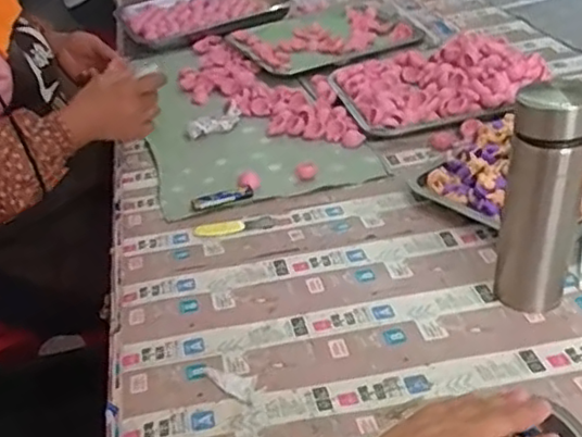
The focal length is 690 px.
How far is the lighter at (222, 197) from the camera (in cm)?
89.3
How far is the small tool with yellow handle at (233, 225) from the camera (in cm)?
84.7
